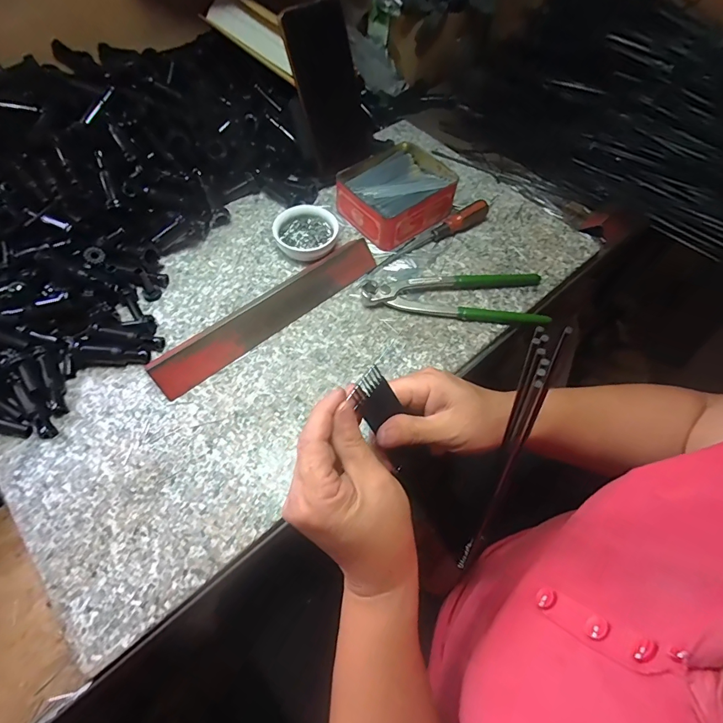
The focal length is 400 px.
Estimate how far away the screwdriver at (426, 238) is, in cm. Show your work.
Opposite edges: (367, 272), (488, 211)
True size across the view ~ 15.9 cm
Size in the image = sqrt((488 - 367)**2 + (272 - 211)**2) = 136 px
Distance = focal length * true size / size in the image = 400 * 15.9 / 136 = 46.8 cm
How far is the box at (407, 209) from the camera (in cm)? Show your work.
Opposite edges: (346, 221), (445, 164)
True size across the view ~ 13.9 cm
Size in the image = sqrt((445 - 346)**2 + (221 - 164)**2) = 114 px
Distance = focal length * true size / size in the image = 400 * 13.9 / 114 = 48.8 cm
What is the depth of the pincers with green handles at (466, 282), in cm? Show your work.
Opposite edges: (361, 286), (538, 285)
True size across the view ~ 19.3 cm
Size in the image = sqrt((538 - 361)**2 + (286 - 285)**2) = 177 px
Distance = focal length * true size / size in the image = 400 * 19.3 / 177 = 43.6 cm
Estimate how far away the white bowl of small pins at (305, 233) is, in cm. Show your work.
Opposite edges: (272, 231), (339, 231)
True size across the view ~ 7.7 cm
Size in the image = 339 - 272 = 67 px
Distance = focal length * true size / size in the image = 400 * 7.7 / 67 = 46.0 cm
